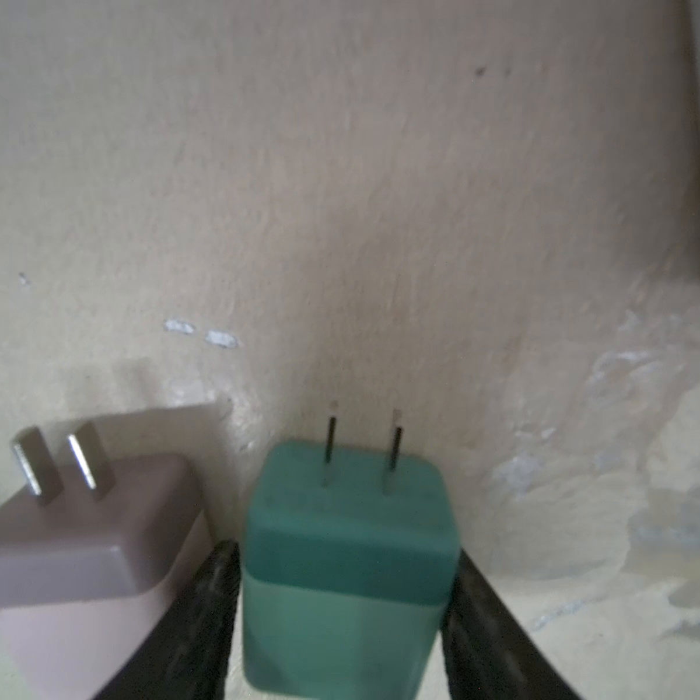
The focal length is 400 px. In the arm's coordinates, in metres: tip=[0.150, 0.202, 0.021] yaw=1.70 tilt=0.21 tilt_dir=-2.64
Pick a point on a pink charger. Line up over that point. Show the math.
Pink charger: pixel (82, 560)
Going straight down, the gripper lands at: (334, 570)
Error right in the image ≈ -0.046 m
Error up in the image ≈ 0.016 m
Image right, in the arm's axes = (cos(yaw), sin(yaw)) = (cos(1.70), sin(1.70)) = (-0.129, 0.992)
Image up, in the arm's axes = (-sin(yaw), cos(yaw)) = (-0.992, -0.129)
Move = error right * image right + error up * image up = -0.046 * (-0.129, 0.992) + 0.016 * (-0.992, -0.129) = (-0.010, -0.048) m
Goal = tip + move = (0.150, 0.202) + (-0.010, -0.048) = (0.140, 0.154) m
Length of the move = sqrt((-0.010)^2 + (-0.048)^2) = 0.049 m
Already lined up (within 0.02 m)? 0.049 >= 0.02, so no
